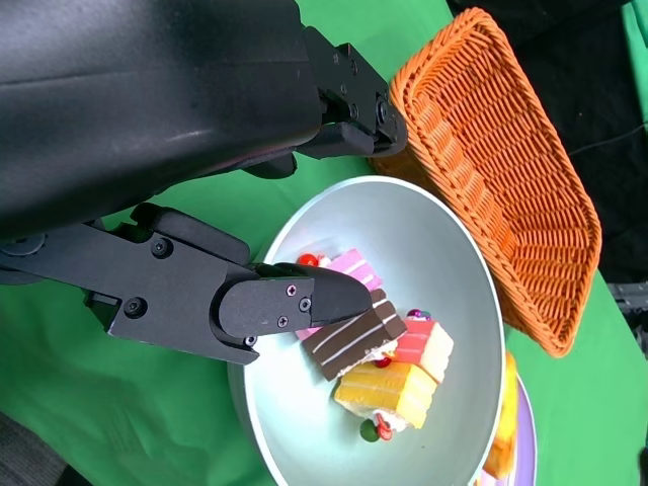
Quick one: depth of the spot at (474,373)?
Approximately 297 millimetres.
Given 610 millimetres, is the spot at (211,438) nearer the camera than that?
Yes.
The chocolate cake at (349,343) and the spot at (511,164): which one is nearer to the camera?
The chocolate cake at (349,343).
Where along the depth axis is the spot at (617,246), counting from the camera?
Approximately 946 millimetres.
how far apart the chocolate cake at (349,343) and the spot at (474,373)
Approximately 107 millimetres.
What's the distance from my viewpoint to the spot at (118,379)?
Approximately 232 millimetres.
